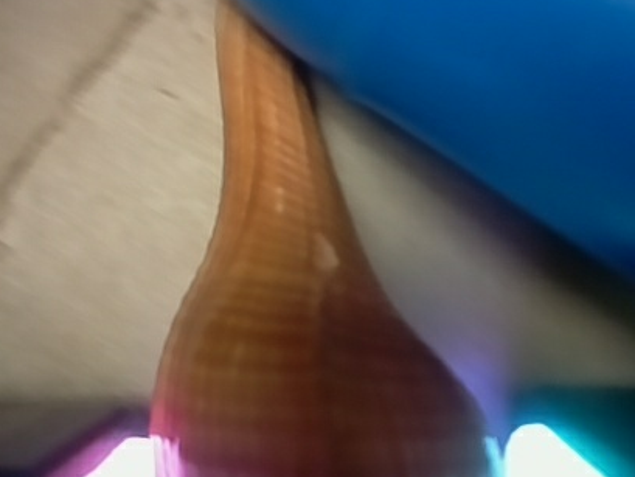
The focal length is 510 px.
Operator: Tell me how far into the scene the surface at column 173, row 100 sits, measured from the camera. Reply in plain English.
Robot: It's roughly 63 millimetres from the lens.
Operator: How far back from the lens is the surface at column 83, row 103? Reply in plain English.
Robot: The camera is 62 millimetres from the surface at column 83, row 103.
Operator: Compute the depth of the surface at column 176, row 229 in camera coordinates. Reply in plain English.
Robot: 62 millimetres from the camera.
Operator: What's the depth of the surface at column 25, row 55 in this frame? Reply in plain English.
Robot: About 62 millimetres from the camera.
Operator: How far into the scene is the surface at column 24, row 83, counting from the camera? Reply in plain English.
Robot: Maybe 62 millimetres.
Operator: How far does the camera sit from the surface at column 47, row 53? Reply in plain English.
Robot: Its depth is about 62 millimetres.
